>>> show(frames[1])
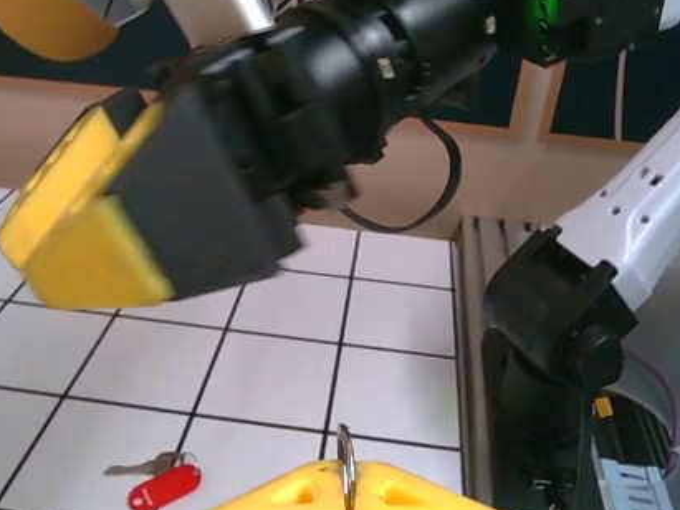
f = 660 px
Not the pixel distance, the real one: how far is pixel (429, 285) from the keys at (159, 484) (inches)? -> 12.8 inches
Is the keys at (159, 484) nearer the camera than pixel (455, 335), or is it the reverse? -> The keys at (159, 484)
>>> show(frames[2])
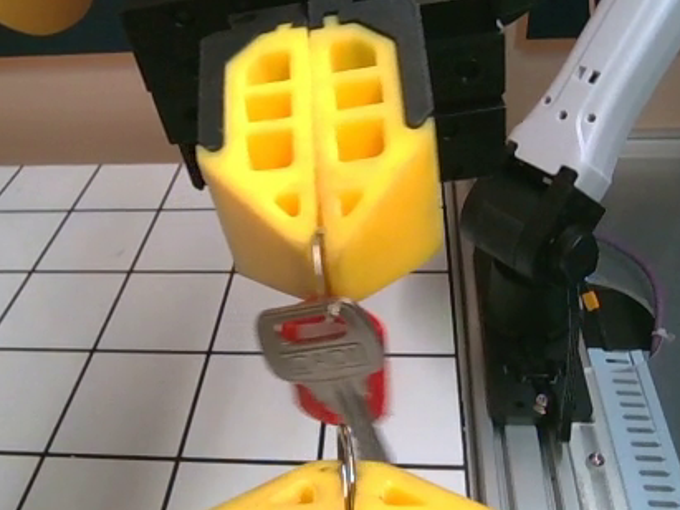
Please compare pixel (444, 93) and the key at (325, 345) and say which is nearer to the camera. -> The key at (325, 345)
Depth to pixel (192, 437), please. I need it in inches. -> 18.5 inches
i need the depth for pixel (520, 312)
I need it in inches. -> 19.1 inches
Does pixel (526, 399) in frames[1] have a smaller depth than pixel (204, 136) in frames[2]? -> Nope
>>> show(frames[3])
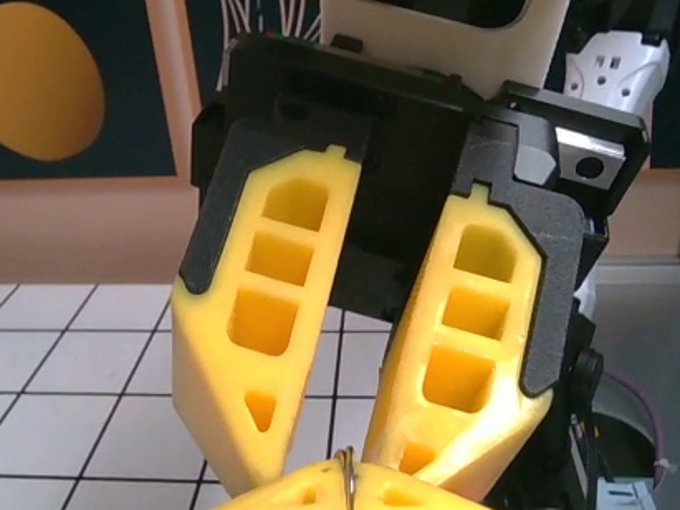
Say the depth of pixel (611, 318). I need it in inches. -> 26.5 inches
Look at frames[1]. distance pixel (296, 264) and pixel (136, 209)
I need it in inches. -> 19.3 inches
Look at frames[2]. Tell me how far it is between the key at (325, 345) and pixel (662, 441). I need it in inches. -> 15.8 inches
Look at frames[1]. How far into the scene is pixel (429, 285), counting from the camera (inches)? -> 25.4 inches
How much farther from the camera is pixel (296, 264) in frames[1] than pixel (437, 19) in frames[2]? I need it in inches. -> 18.8 inches
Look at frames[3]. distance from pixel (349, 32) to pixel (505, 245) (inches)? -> 2.4 inches
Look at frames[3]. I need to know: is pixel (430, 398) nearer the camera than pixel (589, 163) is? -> Yep
